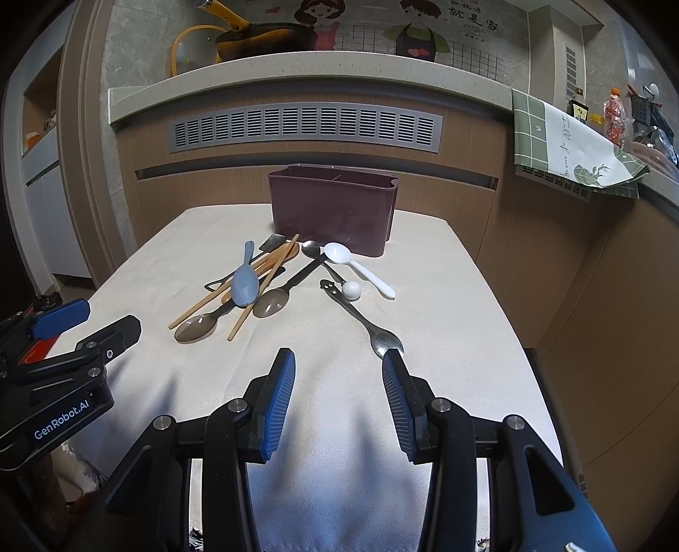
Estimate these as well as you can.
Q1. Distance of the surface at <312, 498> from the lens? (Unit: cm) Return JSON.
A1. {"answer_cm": 13.0}

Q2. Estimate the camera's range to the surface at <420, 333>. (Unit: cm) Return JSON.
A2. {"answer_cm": 25.7}

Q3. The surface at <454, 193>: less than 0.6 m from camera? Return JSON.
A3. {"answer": true}

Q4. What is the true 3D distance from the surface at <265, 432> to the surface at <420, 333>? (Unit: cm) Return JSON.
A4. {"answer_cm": 21.7}

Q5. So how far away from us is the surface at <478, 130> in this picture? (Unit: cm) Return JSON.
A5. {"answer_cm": 40.6}

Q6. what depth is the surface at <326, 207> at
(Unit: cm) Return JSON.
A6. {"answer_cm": 35.1}

